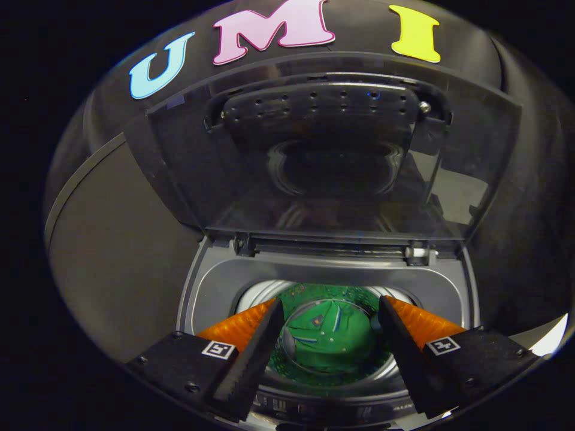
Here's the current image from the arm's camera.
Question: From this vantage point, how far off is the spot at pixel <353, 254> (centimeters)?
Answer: 23.3

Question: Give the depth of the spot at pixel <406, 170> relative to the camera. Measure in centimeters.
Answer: 14.7

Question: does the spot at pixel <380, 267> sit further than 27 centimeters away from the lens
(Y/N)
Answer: N

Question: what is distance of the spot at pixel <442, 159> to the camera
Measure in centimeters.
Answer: 12.6

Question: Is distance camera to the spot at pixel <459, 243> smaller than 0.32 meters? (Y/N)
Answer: Y

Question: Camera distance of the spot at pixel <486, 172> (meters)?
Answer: 0.112

